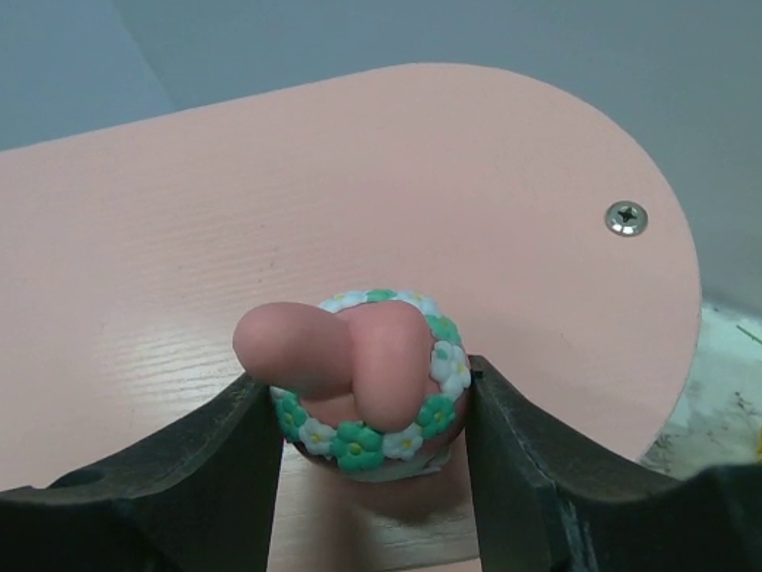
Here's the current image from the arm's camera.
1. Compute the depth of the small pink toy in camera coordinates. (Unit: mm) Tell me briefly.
Roughly 107 millimetres.
